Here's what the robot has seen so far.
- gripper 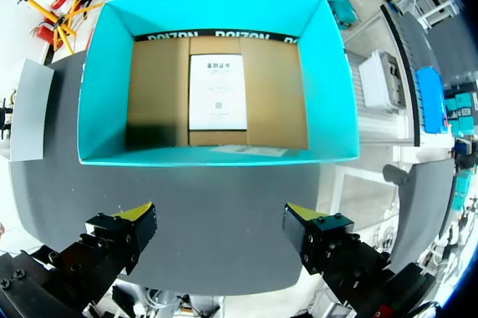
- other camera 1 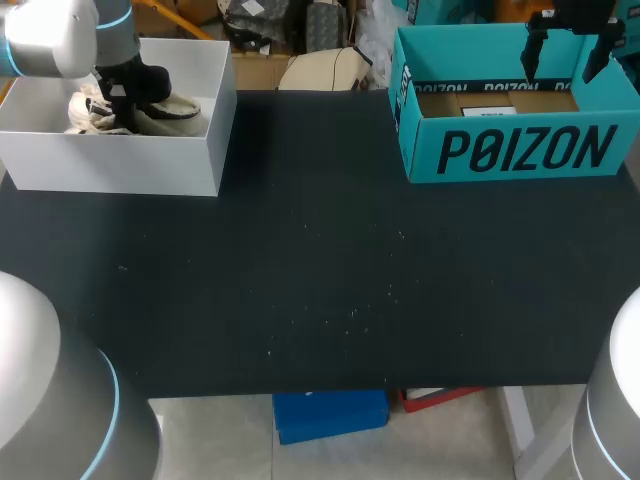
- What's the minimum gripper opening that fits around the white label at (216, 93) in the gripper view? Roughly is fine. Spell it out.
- one hundred fourteen millimetres
